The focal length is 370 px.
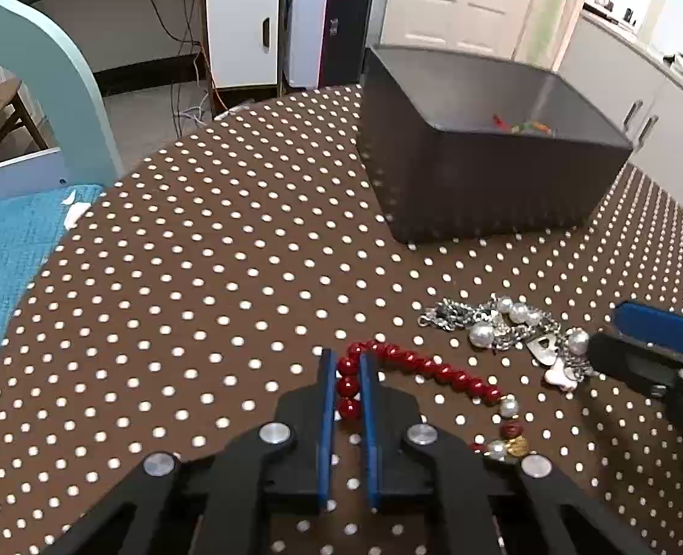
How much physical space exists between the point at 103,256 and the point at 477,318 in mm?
189

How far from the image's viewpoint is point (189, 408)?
0.129 meters

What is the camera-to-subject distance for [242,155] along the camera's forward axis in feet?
0.717

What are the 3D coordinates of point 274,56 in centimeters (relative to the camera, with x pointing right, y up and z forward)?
(-26.6, 85.8, 125.7)

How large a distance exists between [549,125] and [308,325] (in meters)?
0.224

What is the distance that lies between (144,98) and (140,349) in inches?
76.63

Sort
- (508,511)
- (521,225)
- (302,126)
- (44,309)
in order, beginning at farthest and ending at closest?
(302,126) > (521,225) > (44,309) > (508,511)

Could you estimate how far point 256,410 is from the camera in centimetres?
13.2

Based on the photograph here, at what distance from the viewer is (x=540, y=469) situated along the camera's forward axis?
63 mm

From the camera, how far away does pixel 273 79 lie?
134.4 centimetres

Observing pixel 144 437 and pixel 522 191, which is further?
pixel 522 191

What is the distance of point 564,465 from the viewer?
0.124 m

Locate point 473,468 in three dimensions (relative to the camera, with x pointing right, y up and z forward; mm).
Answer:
(27, -40, 67)

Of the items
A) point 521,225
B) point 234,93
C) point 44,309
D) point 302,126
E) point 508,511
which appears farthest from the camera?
point 234,93

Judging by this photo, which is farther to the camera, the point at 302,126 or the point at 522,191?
the point at 302,126

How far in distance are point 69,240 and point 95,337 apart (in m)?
0.070

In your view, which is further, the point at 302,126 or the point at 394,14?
the point at 394,14

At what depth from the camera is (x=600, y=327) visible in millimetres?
167

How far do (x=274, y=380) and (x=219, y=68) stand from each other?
1472mm

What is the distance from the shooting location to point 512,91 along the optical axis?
22.2cm

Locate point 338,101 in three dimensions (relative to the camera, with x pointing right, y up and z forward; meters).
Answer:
(-0.003, 0.138, 0.270)

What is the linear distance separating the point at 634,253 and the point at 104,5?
2.297 m

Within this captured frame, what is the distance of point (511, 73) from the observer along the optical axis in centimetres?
20.9
